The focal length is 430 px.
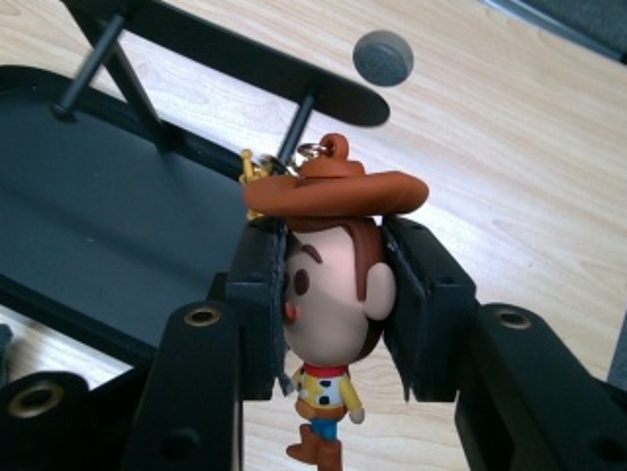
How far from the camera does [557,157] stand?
1.154 ft

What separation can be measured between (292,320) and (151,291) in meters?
0.23

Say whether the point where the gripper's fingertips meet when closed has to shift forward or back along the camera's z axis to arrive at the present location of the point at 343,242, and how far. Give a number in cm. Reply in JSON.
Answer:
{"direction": "back", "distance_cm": 2.0}

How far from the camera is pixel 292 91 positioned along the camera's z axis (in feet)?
0.46

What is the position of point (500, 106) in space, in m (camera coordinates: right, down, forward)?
(0.153, -0.105, 0.353)

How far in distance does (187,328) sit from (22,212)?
0.971 ft

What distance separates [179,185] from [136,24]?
0.577 feet

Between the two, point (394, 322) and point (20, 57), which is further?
point (20, 57)

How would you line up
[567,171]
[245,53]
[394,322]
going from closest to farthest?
[394,322] < [245,53] < [567,171]

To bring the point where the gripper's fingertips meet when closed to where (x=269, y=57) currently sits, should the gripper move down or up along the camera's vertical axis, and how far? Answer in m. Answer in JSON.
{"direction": "up", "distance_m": 0.061}

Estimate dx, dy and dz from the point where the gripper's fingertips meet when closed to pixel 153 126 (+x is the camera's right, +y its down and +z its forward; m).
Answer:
(-0.109, -0.078, 0.162)

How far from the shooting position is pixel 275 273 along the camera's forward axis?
3.30 inches

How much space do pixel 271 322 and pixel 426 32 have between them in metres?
0.35

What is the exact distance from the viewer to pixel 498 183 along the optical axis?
0.34 m

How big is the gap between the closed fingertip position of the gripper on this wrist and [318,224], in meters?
0.02

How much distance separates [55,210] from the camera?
0.30 metres

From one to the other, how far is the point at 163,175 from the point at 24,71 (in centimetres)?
12.0

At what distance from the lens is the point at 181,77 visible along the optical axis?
32.5 cm

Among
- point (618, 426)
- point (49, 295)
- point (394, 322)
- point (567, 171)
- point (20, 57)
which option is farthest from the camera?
point (567, 171)

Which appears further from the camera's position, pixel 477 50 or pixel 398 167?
pixel 477 50

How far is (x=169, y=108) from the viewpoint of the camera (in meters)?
0.32

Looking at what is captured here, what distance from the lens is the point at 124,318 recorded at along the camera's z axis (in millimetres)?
293

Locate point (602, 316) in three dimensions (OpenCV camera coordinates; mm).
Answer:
(223, 63, 337)

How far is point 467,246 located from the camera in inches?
13.06

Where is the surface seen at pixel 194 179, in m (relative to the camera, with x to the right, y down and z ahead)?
(-0.088, -0.041, 0.312)

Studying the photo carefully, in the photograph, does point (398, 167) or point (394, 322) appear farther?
point (398, 167)

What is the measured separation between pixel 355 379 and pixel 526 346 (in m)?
0.26
